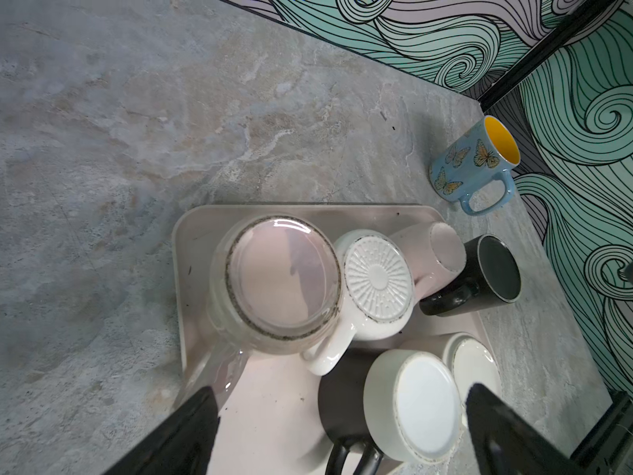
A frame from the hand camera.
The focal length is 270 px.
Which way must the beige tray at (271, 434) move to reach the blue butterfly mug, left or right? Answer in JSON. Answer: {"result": "right"}
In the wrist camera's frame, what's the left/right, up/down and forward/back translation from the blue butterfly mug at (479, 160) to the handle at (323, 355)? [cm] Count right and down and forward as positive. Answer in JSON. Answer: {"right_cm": -22.3, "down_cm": 19.6, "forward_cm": -20.4}
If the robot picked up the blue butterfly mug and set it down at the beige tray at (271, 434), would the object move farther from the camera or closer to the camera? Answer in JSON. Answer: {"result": "closer"}
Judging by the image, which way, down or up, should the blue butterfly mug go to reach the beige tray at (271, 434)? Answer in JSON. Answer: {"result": "down"}
